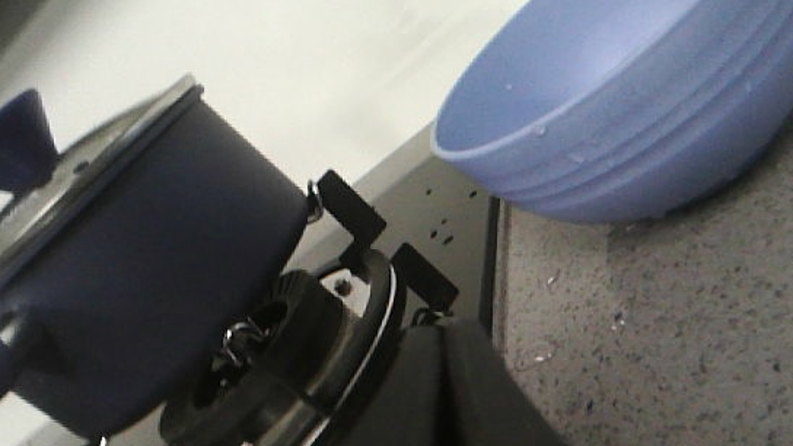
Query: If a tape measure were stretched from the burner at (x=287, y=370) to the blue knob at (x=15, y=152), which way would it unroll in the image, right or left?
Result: Left
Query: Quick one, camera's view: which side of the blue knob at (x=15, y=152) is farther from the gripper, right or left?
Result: Left
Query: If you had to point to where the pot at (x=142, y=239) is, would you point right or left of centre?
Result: Left
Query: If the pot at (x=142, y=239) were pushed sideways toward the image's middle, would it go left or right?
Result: Right
